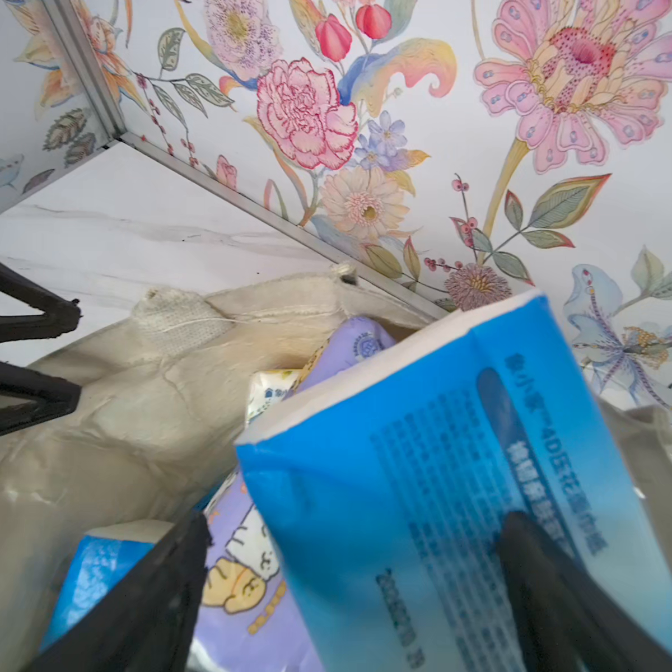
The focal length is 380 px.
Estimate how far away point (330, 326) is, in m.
0.194
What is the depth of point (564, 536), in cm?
8.6
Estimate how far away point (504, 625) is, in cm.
8.5
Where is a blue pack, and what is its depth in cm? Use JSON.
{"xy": [409, 466], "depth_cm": 8.7}
